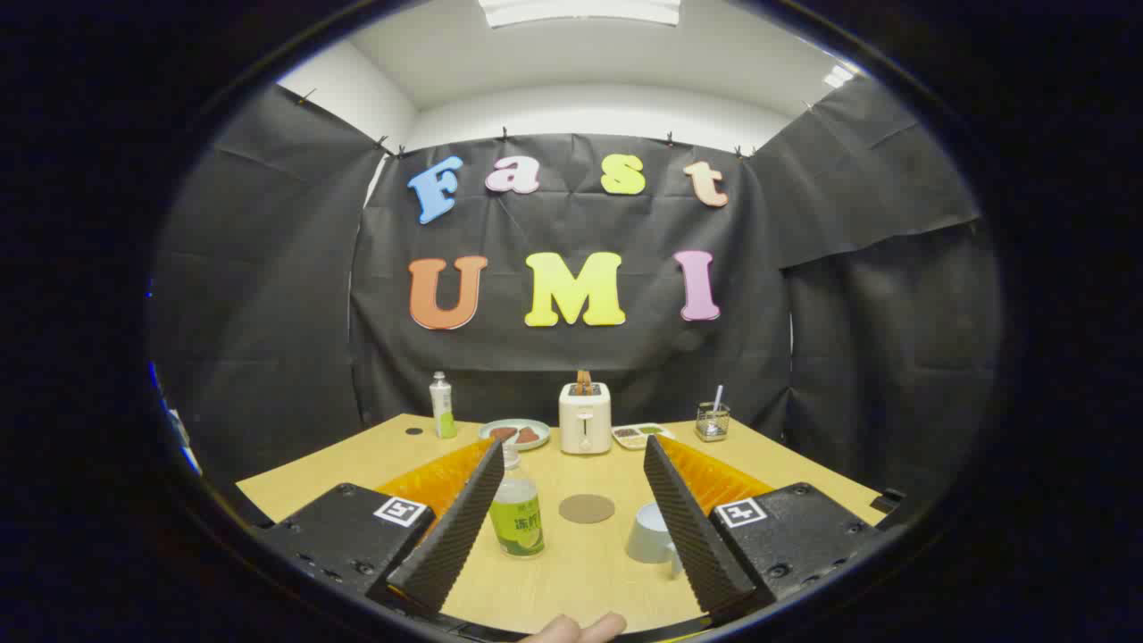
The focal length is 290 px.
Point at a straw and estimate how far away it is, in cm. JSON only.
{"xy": [718, 398], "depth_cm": 74.1}
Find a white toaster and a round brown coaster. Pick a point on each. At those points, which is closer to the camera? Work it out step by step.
White toaster: at (585, 416), depth ≈ 63.9 cm
Round brown coaster: at (587, 507), depth ≈ 39.6 cm
Depths: 39.6 < 63.9
Closer to the camera: round brown coaster
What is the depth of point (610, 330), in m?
1.001
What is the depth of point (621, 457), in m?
0.636
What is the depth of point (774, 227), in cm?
101.1
